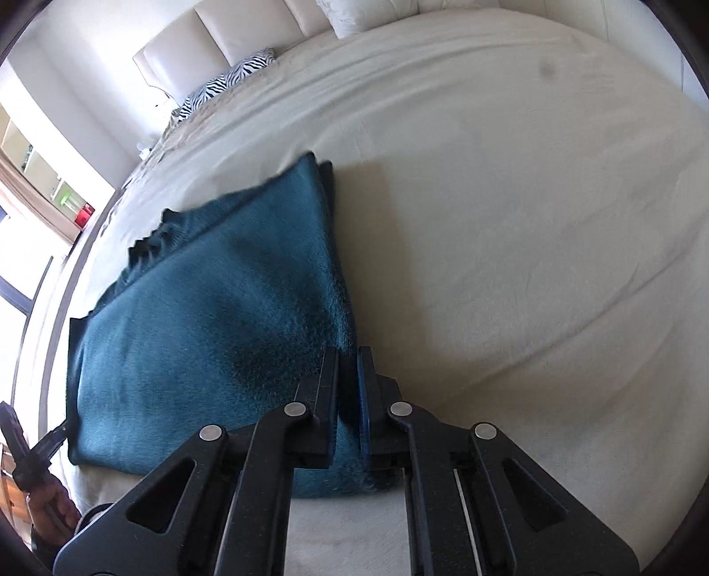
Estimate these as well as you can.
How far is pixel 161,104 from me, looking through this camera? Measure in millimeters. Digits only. 1383
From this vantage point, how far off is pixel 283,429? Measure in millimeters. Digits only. 68
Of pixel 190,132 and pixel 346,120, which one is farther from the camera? pixel 190,132
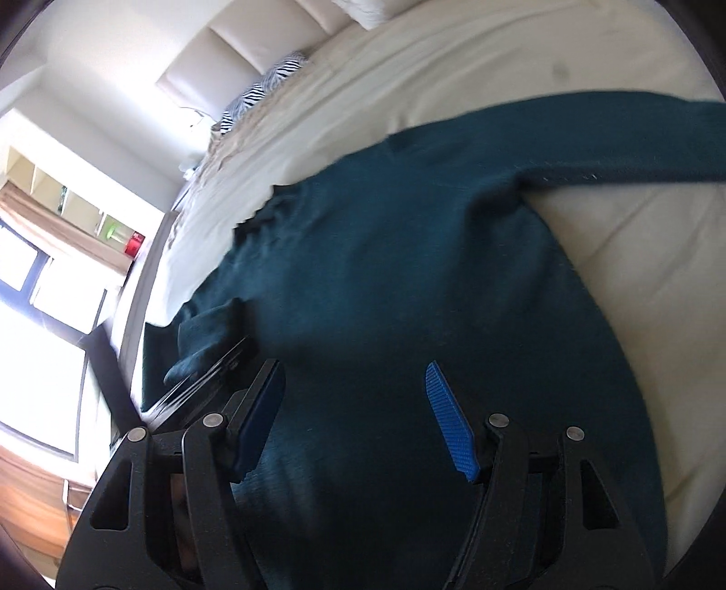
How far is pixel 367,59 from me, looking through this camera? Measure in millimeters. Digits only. 532
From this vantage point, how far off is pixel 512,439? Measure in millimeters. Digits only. 63
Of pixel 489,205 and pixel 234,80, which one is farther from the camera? pixel 234,80
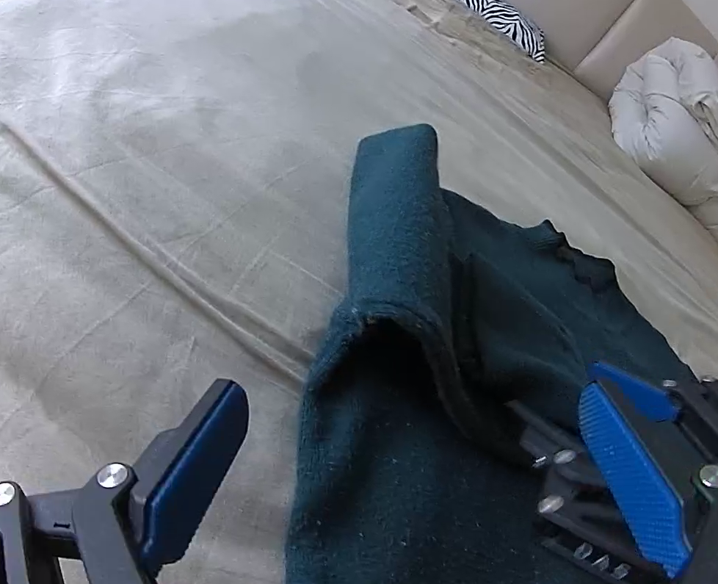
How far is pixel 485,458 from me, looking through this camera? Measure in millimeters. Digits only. 214
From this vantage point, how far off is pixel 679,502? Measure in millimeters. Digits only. 59
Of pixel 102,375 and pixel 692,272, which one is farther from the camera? pixel 692,272
